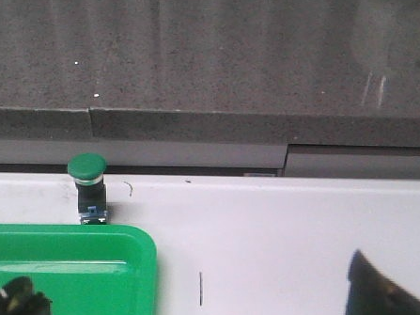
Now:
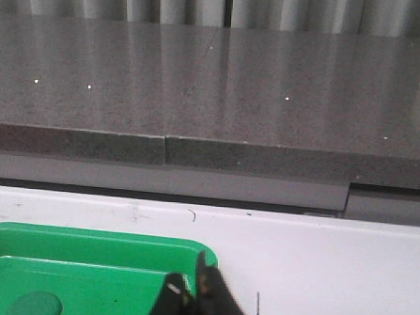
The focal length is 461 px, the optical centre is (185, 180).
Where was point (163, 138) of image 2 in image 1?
[88, 111]
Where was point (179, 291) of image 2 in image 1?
on the gripper
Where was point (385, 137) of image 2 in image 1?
[322, 92]
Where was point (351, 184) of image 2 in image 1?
[290, 145]
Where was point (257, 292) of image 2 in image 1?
[200, 273]
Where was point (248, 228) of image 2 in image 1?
[188, 199]
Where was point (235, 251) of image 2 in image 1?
[175, 227]
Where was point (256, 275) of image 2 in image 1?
[197, 254]
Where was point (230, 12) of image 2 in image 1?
out of view
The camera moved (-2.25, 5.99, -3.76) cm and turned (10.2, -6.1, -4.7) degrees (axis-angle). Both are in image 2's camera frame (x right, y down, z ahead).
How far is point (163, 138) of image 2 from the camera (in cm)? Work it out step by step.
Match in image 1: (88, 111)
Lens distortion: small
With the camera's turn undone = (88, 111) rotated by (-10.2, 6.1, 4.7) degrees = (142, 189)
Parallax in y = 189 − 138 = 51 px
Pixels from centre = 189 − 180 = 9 px
Depth = (focal length × move down − pixels from centre × move ahead) ÷ parallax = (461 × 5.99 − 9 × (-3.76)) ÷ 51 = (2761.39 − (-33.84)) ÷ 51 = 2795.23 ÷ 51 = 54.8 cm
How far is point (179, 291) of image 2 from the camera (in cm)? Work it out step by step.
Match in image 1: it moves with the camera, so can't triangulate
Estimated depth ≈ 9.9 cm
